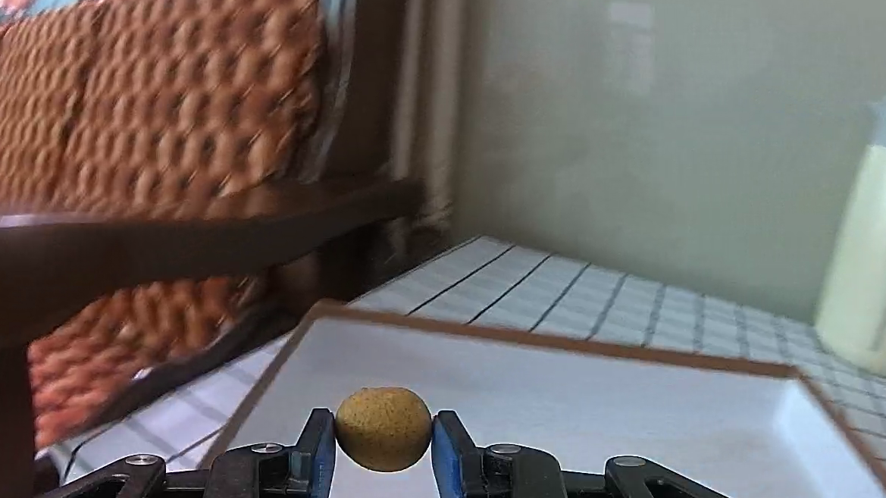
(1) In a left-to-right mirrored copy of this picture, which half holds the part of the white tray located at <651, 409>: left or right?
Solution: Left.
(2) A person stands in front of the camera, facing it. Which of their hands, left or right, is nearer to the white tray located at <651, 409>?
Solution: Left.
